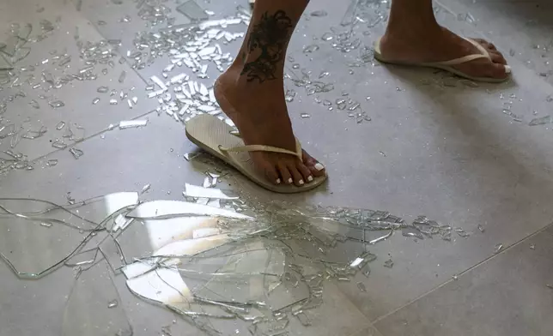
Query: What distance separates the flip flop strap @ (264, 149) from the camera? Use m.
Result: About 1.57 meters from the camera.
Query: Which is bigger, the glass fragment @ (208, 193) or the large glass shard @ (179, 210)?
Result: The large glass shard is bigger in reality.
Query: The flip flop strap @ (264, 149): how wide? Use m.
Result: 0.01 meters, roughly.
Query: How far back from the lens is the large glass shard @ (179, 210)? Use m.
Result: About 1.55 meters from the camera.
